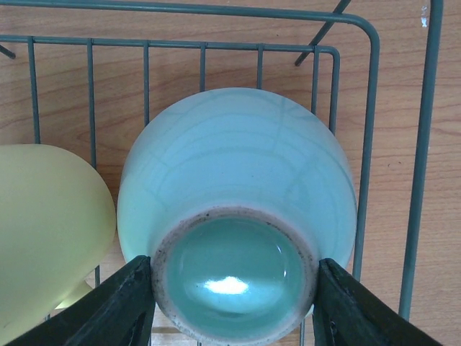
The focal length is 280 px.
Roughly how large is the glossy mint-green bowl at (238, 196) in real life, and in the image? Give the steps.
Physical size: about 8.7 cm
Opposite edges: (154, 293), (322, 124)
Apparent size = sqrt((322 - 154)^2 + (293 - 124)^2) = 238 px
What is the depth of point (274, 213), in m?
0.080
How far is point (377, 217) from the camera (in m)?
0.183
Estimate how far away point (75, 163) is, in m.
0.141
